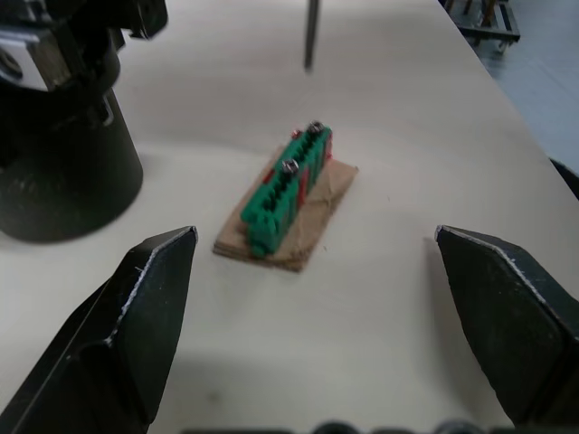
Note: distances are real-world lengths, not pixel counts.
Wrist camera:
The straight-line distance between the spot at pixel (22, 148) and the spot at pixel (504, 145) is 157 mm.
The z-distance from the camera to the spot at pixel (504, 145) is 138 mm.
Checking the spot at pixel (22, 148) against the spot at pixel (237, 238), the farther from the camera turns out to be the spot at pixel (237, 238).
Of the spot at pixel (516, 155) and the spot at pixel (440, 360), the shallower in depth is the spot at pixel (440, 360).
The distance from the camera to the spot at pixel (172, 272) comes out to 84 mm.
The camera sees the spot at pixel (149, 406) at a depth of 68 mm.
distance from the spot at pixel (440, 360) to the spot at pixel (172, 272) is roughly 66 mm
